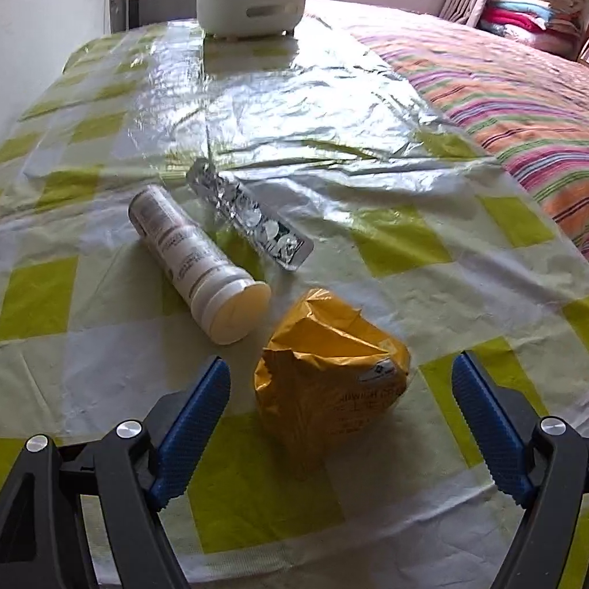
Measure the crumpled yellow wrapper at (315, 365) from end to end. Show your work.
True size ≈ 4.8 cm
Endpoints: (278, 326), (369, 424)
Size in pixels = √((369 − 278)² + (424 − 326)²) = 134 px
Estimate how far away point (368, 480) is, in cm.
12.0
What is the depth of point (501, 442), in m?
0.076
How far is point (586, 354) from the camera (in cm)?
17.3
